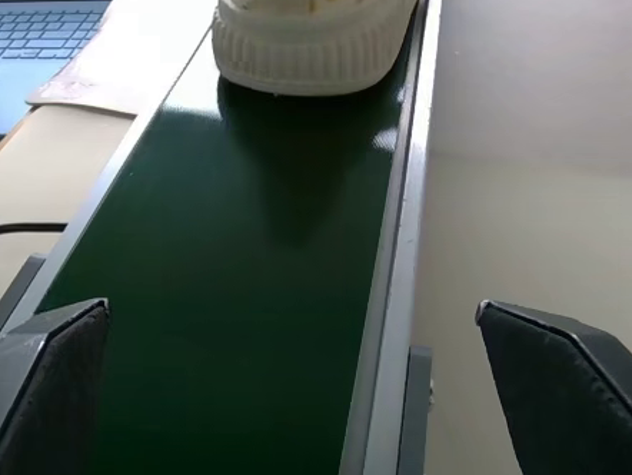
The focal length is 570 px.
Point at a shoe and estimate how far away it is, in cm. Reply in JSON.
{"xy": [310, 19], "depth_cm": 17.4}
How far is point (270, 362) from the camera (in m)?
0.128
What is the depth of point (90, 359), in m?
0.091
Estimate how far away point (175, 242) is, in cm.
15.6
